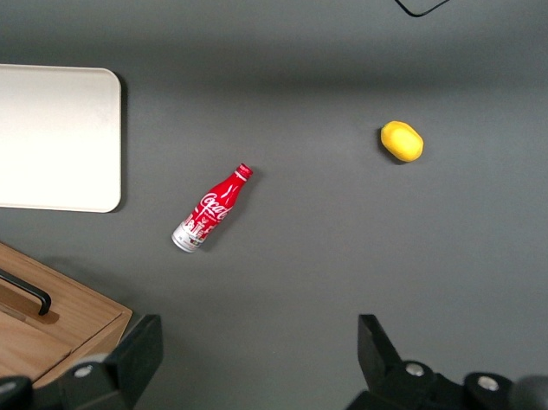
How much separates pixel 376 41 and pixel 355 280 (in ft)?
1.485

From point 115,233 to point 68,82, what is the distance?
29.9 cm

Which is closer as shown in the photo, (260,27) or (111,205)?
(260,27)

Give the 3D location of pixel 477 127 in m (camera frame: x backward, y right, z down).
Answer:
(-0.616, 0.381, -0.145)

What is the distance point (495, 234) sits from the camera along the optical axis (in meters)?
0.636

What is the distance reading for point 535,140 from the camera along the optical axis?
2.017 ft

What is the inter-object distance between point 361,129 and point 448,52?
0.210m

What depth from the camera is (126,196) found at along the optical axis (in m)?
0.649

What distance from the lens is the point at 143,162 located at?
641 millimetres

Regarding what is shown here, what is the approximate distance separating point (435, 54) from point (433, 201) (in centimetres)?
27.3

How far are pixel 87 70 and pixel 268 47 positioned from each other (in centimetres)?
34.1

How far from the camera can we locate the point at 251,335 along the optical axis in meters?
0.672

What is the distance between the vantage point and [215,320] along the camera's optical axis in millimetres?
671

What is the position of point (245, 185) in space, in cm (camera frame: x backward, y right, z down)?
(-64.0, -5.5, -3.7)

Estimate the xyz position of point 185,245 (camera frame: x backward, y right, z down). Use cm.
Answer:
(-61.9, -16.3, 7.5)

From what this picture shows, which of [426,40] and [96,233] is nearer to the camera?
[426,40]

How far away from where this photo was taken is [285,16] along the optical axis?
605mm

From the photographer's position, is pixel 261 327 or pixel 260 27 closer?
pixel 260 27

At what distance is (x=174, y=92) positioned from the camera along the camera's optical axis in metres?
0.625

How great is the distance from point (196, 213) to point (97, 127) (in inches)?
10.00

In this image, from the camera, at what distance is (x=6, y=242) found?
667 mm
